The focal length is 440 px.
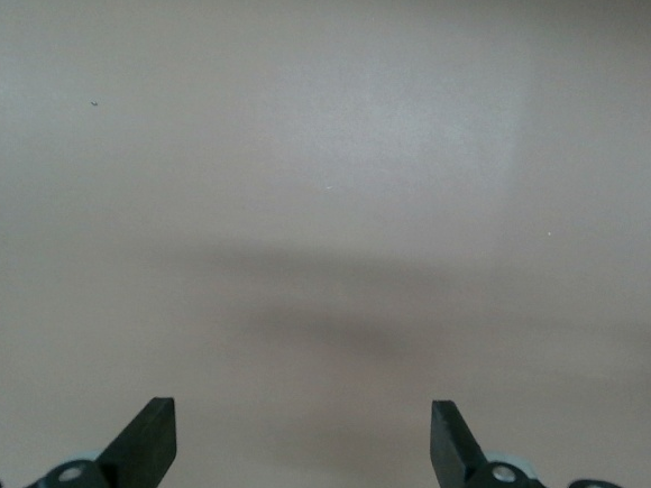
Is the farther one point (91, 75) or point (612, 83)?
point (91, 75)

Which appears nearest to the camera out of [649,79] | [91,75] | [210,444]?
[649,79]

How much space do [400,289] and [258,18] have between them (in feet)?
1.204

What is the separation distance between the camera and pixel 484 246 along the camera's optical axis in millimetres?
525

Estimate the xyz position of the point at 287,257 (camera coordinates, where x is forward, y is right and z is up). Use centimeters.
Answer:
(54.7, -4.7, -1.7)

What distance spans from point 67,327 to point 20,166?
0.714 ft

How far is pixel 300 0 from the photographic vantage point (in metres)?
0.504

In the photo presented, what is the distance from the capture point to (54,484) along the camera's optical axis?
4.01 inches

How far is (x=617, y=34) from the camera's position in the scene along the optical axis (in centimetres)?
48.1

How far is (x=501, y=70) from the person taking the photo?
1.628 feet

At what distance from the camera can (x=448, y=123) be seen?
20.04 inches

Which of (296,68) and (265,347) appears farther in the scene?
(265,347)

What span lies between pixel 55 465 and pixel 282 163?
53.4 centimetres

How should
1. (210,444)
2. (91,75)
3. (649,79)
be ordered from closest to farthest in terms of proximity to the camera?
(649,79) < (91,75) < (210,444)

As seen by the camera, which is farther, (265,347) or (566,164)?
(265,347)

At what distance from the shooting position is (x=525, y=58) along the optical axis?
0.492 meters

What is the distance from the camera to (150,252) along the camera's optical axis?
562mm

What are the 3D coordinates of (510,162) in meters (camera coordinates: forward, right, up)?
(0.509, 0.218, 0.097)

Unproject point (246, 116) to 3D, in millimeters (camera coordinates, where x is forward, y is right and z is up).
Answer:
(528, -96, 155)

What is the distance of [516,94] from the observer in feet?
1.636

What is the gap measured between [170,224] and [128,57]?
20.9 centimetres

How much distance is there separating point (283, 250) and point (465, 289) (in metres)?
0.231

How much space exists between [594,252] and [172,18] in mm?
579
